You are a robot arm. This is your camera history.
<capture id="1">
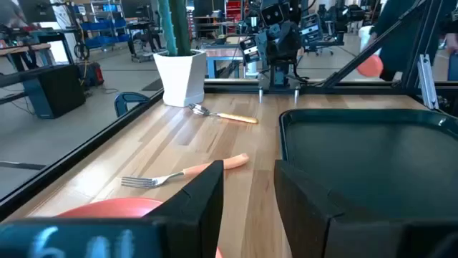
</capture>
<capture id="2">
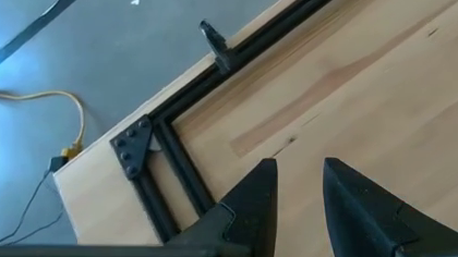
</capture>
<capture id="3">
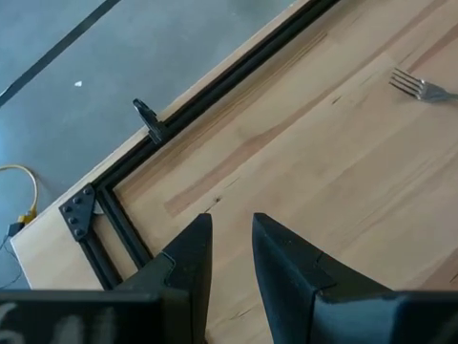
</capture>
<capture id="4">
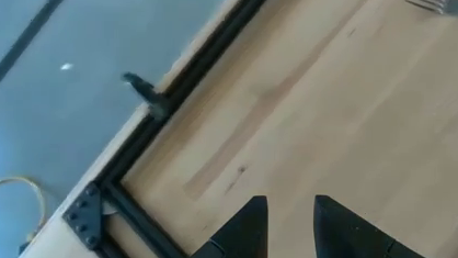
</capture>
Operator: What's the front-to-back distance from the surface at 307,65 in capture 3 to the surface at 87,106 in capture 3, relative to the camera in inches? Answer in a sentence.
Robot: The distance from the camera to the surface at 87,106 in capture 3 exceeds that to the surface at 307,65 in capture 3 by 43.8 inches.
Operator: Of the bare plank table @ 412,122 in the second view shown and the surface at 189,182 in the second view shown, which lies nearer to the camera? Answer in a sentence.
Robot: Between the bare plank table @ 412,122 in the second view shown and the surface at 189,182 in the second view shown, the one closer to the camera is the bare plank table @ 412,122 in the second view shown.
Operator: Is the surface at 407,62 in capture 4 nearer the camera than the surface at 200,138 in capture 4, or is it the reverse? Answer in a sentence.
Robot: Of the surface at 407,62 in capture 4 and the surface at 200,138 in capture 4, the one in front from the camera's view is the surface at 407,62 in capture 4.
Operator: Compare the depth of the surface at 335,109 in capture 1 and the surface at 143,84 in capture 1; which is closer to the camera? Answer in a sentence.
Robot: Looking at the surface at 335,109 in capture 1 and the surface at 143,84 in capture 1, the camera sits closer to the surface at 335,109 in capture 1.
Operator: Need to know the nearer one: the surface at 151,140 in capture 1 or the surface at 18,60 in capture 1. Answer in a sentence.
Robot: In the comparison between the surface at 151,140 in capture 1 and the surface at 18,60 in capture 1, the closer to the camera is the surface at 151,140 in capture 1.
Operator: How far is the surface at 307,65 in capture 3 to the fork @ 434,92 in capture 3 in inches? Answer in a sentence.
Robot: Taking depth into account, the surface at 307,65 in capture 3 and the fork @ 434,92 in capture 3 are 6.1 inches apart.
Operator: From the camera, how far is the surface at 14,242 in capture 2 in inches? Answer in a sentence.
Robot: The distance from the camera to the surface at 14,242 in capture 2 is 66.3 inches.
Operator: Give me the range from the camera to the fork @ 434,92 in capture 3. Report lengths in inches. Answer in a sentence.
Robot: The fork @ 434,92 in capture 3 has a depth from the camera of 15.3 inches.
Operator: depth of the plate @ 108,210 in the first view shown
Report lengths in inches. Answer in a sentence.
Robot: The distance from the camera to the plate @ 108,210 in the first view shown is 11.0 inches.
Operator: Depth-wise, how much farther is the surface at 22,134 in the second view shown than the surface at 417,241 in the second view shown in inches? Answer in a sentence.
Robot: The surface at 22,134 in the second view shown sits deeper in the scene than the surface at 417,241 in the second view shown, by 68.4 inches.
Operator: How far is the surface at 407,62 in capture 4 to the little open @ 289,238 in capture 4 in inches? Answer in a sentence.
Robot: distance from the surface at 407,62 in capture 4 to the little open @ 289,238 in capture 4 is roughly 9.0 inches
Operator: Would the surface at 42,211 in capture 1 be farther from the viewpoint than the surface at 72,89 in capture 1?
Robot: no
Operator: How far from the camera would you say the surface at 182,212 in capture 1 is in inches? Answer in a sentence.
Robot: The surface at 182,212 in capture 1 appears at a camera distance of 2.4 inches.
